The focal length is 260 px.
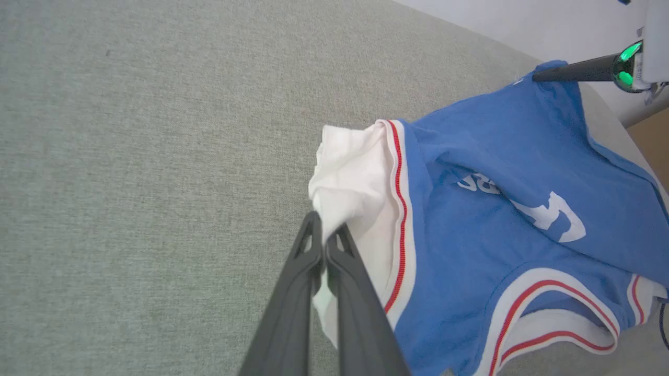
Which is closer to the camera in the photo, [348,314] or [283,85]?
[348,314]

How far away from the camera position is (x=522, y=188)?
213 millimetres

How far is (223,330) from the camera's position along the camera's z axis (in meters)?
0.133

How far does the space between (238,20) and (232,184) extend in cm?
15.5

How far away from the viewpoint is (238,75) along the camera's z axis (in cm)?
18.6

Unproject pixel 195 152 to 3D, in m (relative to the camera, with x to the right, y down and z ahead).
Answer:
(-0.084, -0.028, 0.154)

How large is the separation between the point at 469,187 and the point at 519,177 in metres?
0.048

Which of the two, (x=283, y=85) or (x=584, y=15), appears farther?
(x=584, y=15)

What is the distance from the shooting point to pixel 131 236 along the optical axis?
0.430 feet

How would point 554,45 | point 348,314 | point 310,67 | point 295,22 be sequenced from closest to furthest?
1. point 348,314
2. point 310,67
3. point 295,22
4. point 554,45

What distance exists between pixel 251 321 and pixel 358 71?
0.217 meters

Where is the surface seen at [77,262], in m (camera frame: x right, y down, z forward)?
(-0.127, 0.032, 0.121)

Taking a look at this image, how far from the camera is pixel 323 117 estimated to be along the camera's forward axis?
0.641ft

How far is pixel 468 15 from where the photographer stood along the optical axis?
0.490m

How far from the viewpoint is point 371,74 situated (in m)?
0.236

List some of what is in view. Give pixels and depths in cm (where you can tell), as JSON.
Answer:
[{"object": "small light", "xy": [626, 56]}, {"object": "garment", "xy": [496, 172], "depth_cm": 20.1}, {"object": "lettering", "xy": [554, 214], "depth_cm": 22.3}]

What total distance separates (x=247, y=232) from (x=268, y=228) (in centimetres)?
1.2

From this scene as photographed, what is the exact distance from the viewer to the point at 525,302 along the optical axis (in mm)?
194
